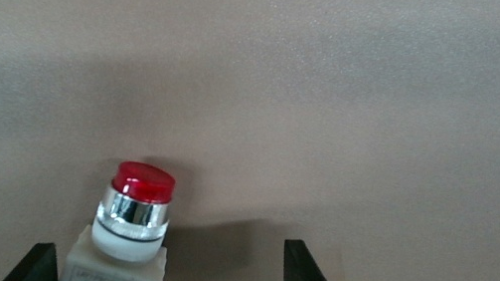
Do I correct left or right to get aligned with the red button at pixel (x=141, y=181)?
left
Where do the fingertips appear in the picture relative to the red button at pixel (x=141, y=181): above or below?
below
